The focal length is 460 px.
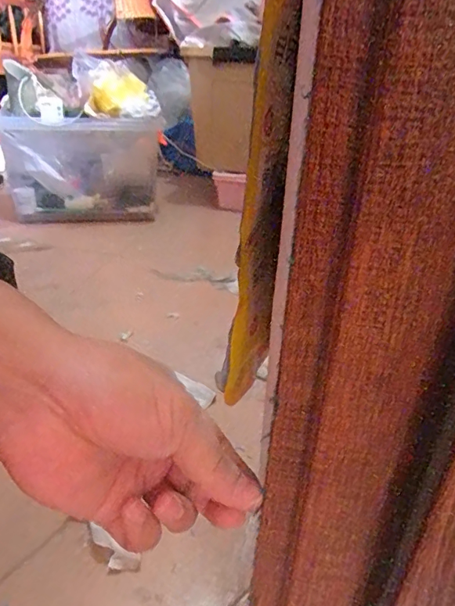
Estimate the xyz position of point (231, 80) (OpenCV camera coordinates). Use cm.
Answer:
(1.1, -71.1, 148.2)

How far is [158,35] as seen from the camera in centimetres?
230.0

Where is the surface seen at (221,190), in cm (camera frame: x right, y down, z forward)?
(-2.4, -41.6, 169.9)

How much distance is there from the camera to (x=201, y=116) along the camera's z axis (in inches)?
64.37

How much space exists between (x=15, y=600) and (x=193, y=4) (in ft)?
6.251

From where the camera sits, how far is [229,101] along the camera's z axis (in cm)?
152.1

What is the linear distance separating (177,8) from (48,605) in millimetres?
1934

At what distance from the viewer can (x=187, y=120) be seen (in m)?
2.254

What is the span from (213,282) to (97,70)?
0.726m

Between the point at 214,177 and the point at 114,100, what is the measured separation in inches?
19.30

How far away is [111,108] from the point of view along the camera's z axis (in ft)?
4.322

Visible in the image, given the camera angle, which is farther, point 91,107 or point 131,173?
point 131,173

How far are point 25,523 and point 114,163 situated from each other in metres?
1.270

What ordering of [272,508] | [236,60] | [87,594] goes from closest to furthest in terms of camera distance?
[272,508], [87,594], [236,60]

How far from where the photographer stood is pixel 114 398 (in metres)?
0.184

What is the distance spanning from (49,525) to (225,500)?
396 millimetres

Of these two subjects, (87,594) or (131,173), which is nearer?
(87,594)

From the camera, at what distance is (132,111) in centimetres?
134.5

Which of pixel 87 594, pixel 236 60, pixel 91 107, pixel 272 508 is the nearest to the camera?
pixel 272 508

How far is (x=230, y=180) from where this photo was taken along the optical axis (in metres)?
1.667

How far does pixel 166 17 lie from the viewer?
179.6cm

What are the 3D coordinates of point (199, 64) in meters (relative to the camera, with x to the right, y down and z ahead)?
(-0.096, -0.805, 1.562)

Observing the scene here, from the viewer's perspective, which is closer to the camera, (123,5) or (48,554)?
(48,554)
